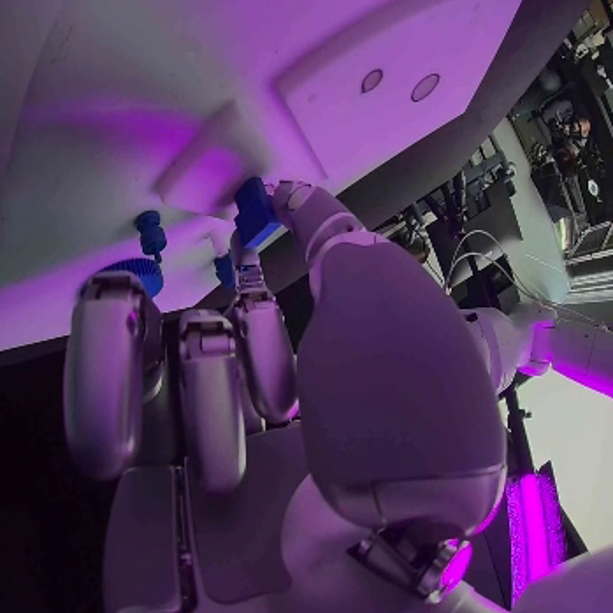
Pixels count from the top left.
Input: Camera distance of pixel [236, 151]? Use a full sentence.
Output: Pixel [236, 151] appears at a camera distance of 9.5 cm.
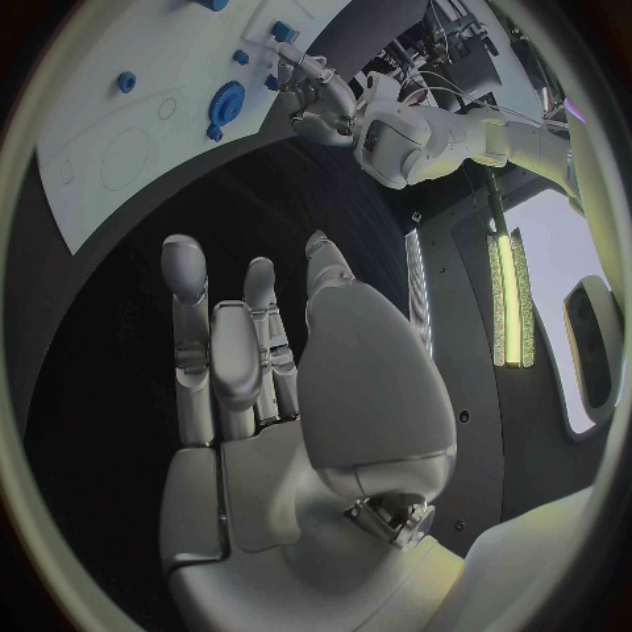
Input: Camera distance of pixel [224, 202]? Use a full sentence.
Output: Pixel [224, 202] appears at a camera distance of 35.0 cm.
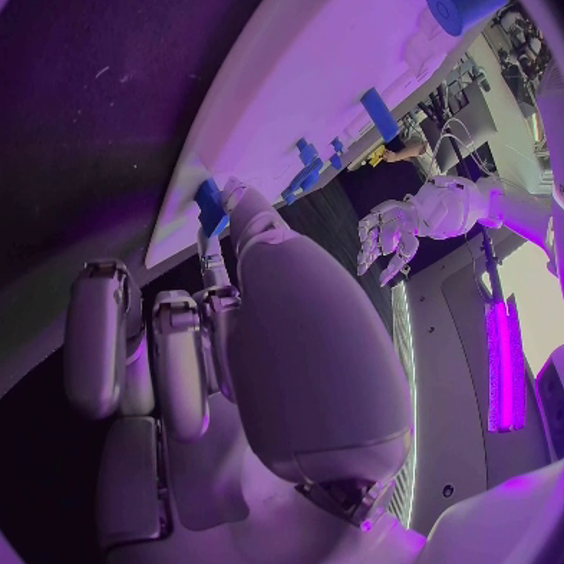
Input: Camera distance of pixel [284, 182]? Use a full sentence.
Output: Pixel [284, 182] appears at a camera distance of 25.3 cm.
